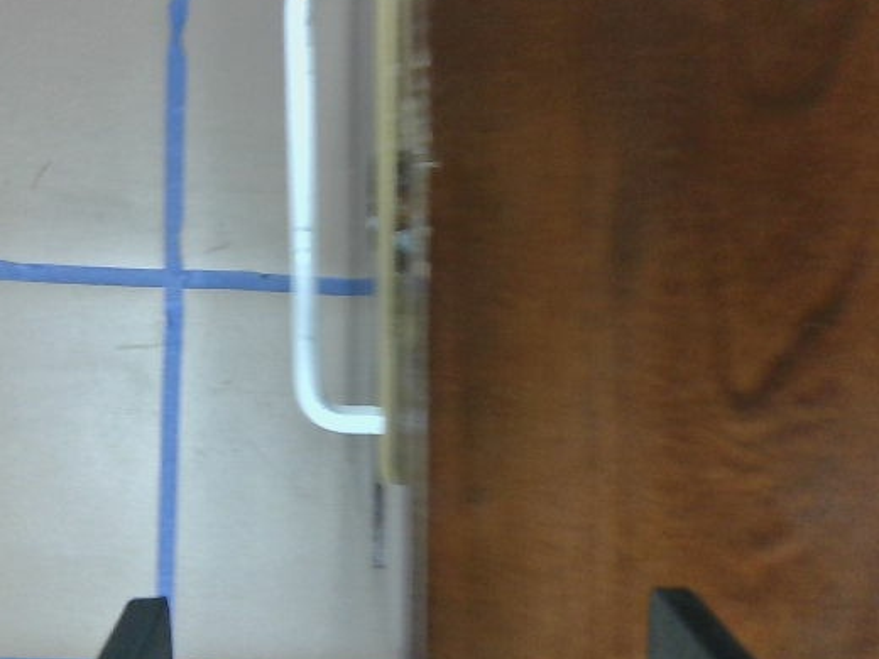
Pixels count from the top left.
What's the image-vertical offset of the handle at (306, 193) from the gripper's line in the wrist camera, in cm? No need to be exact.
up 10 cm
Estimate how far from the lens the handle at (306, 193) is. Give it in cm. No need to be exact.
approx. 37 cm
how far sideways is the handle at (306, 193) from the tool tip
Give it in cm. No need to be exact.
left 3 cm
